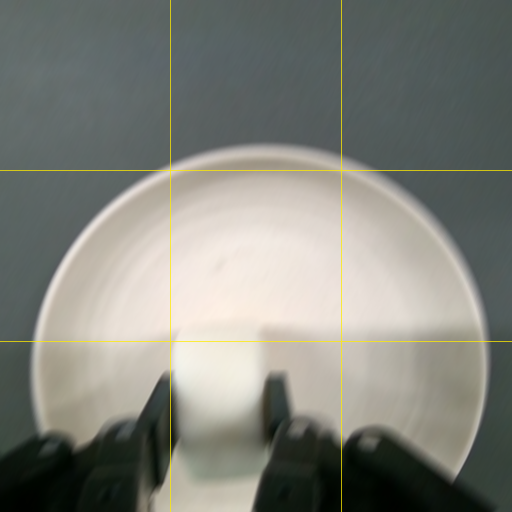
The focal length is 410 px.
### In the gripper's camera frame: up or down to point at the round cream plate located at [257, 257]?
Up.

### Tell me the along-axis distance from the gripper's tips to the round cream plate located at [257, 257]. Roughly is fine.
About 4 centimetres.

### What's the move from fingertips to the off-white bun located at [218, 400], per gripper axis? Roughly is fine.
0 centimetres to the left, 2 centimetres up, 2 centimetres back.

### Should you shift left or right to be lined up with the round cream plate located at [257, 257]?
Right.

